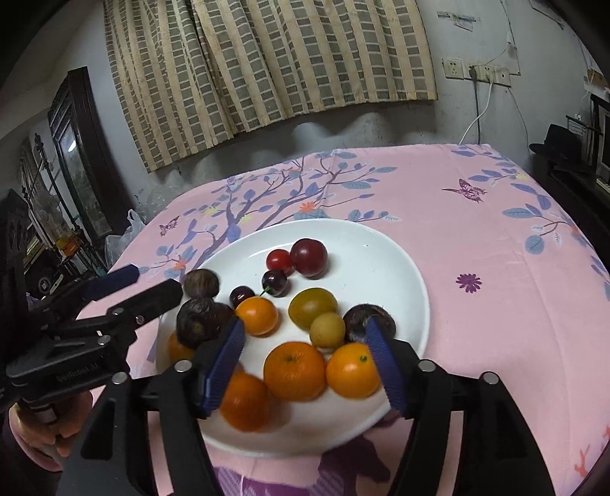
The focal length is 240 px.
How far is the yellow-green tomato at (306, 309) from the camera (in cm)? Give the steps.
True size ~ 3.9 cm
Endpoints: (291, 320), (331, 293)
Size in pixels = sqrt((331 - 291)**2 + (320 - 293)**2) = 48 px
Distance from the camera = focal length * true size / size in pixels = 240 * 3.9 / 48 = 19.5 cm
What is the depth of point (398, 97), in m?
0.619
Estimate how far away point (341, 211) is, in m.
0.330
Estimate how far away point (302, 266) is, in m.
0.234
